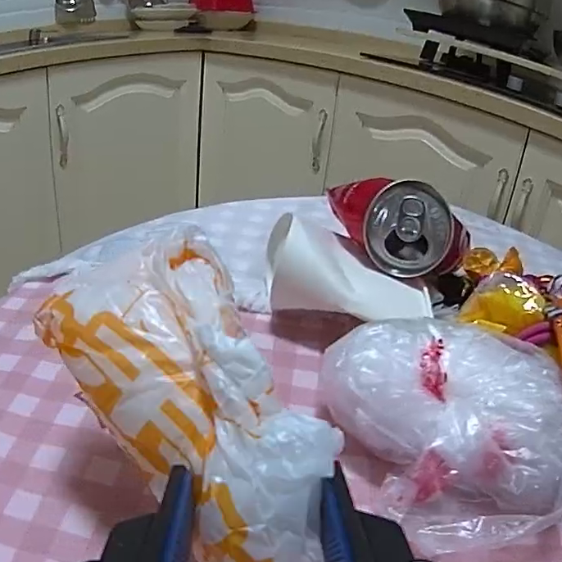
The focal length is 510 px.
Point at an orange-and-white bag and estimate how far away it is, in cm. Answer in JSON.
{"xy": [179, 396], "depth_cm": 12.1}
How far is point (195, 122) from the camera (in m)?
1.209
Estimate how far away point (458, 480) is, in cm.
16.9
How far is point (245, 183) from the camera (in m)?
1.218
